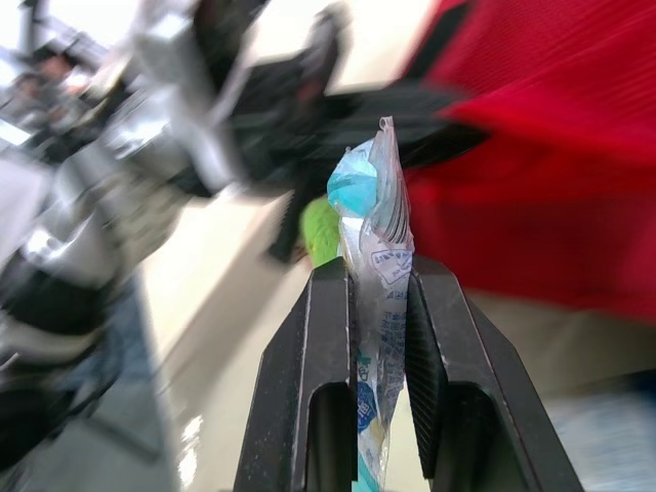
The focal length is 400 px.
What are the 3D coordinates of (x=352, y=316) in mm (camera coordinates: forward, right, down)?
(69, 3, 12)

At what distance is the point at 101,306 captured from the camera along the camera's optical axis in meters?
0.246

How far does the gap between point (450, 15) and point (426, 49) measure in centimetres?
2.2

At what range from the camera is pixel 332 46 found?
161mm

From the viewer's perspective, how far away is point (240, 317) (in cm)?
26.3

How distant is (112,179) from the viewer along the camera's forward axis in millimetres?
213

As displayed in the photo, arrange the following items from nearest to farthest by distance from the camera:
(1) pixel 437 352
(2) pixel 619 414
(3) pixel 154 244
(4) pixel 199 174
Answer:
(1) pixel 437 352 < (2) pixel 619 414 < (4) pixel 199 174 < (3) pixel 154 244

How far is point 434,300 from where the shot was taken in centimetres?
7.0

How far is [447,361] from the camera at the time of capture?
60 millimetres

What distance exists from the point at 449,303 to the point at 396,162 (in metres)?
0.030

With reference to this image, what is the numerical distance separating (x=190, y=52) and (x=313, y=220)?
0.073 metres

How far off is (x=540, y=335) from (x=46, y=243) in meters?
0.243

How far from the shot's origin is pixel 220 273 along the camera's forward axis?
11.90 inches

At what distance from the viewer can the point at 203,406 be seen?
25.3cm

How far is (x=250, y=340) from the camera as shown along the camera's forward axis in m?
0.245

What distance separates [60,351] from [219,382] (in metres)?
0.098

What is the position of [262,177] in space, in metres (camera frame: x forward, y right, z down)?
(0.175, -0.030, -0.030)

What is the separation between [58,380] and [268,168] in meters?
0.218

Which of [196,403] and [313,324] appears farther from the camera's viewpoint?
[196,403]

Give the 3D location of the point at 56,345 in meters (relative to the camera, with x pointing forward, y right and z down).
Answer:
(0.235, -0.165, 0.060)

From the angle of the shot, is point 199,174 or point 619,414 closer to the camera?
point 619,414

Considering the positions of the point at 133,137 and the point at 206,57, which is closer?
the point at 206,57

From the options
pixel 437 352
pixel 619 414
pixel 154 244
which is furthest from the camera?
pixel 154 244
